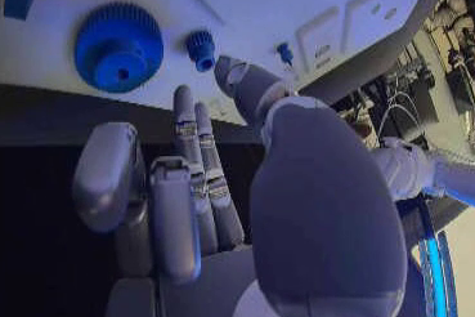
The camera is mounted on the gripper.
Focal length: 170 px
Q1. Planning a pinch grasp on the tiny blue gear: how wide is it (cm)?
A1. 1.9 cm.

